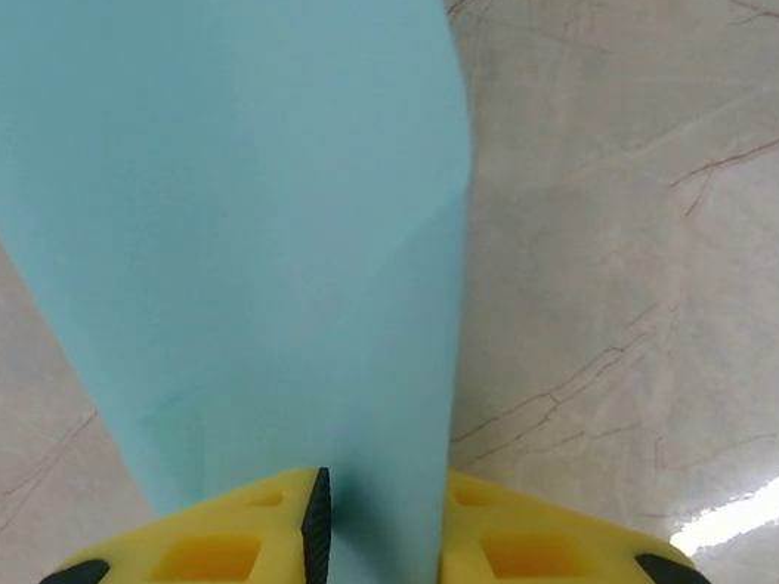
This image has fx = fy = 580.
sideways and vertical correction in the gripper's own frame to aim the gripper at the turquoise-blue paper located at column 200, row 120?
left: 3.0 centimetres, then up: 5.2 centimetres
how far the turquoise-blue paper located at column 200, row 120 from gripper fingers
7.2 centimetres
